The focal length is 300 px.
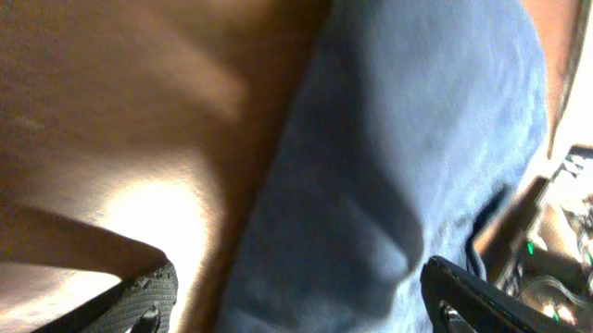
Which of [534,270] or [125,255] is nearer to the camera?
[125,255]

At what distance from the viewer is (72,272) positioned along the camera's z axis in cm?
7.6

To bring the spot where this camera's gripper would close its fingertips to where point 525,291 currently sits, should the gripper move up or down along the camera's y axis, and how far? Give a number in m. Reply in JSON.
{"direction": "down", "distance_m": 0.126}

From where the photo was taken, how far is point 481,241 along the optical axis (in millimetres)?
360

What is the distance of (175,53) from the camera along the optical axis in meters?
0.080

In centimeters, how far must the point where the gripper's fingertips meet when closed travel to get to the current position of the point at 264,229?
2.5

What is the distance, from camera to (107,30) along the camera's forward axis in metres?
0.069

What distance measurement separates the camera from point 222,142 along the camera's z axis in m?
0.097

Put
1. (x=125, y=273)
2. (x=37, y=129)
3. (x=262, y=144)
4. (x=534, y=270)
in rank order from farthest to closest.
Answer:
1. (x=534, y=270)
2. (x=262, y=144)
3. (x=125, y=273)
4. (x=37, y=129)

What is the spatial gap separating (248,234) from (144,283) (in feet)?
0.138

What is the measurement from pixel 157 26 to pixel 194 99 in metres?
0.020

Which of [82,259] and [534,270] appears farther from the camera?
[534,270]

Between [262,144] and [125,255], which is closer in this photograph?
[125,255]

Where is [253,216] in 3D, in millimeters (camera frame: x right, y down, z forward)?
(-17, 18, 112)

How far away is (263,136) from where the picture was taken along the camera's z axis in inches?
4.21

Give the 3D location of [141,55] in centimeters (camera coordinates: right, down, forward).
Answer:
(-4.0, -2.8, 7.5)

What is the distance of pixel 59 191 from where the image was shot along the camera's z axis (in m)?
0.070

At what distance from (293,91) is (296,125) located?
0.013 metres

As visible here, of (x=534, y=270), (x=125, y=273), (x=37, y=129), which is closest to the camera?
(x=37, y=129)

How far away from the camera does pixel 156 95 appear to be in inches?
3.14

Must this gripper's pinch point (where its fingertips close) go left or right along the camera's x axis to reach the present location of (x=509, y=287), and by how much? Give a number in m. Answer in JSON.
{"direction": "right", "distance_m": 0.274}

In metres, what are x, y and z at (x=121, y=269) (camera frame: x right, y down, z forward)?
(-0.050, 0.029, 0.084)

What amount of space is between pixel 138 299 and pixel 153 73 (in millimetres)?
57

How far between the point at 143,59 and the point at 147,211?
4.1 cm

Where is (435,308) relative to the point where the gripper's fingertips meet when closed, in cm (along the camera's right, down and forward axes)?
(4.1, 0.7, -0.8)

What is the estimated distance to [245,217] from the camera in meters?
0.110

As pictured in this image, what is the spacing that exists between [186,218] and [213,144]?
0.97 inches
